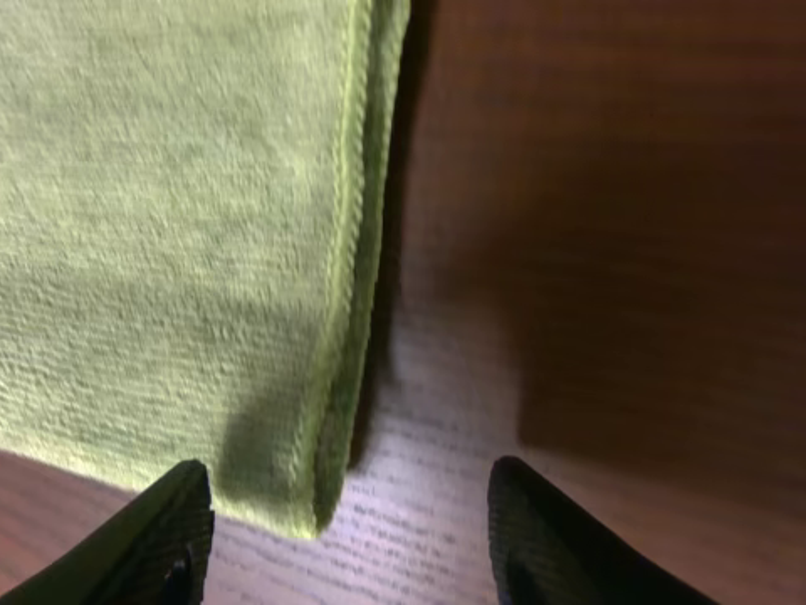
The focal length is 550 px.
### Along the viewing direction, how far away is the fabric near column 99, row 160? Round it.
5 inches

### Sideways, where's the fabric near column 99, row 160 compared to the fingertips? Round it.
left: 2 inches

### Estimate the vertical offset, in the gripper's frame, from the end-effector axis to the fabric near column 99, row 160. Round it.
up: 2 inches

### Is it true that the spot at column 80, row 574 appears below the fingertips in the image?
yes

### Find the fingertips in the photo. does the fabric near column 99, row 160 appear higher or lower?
higher

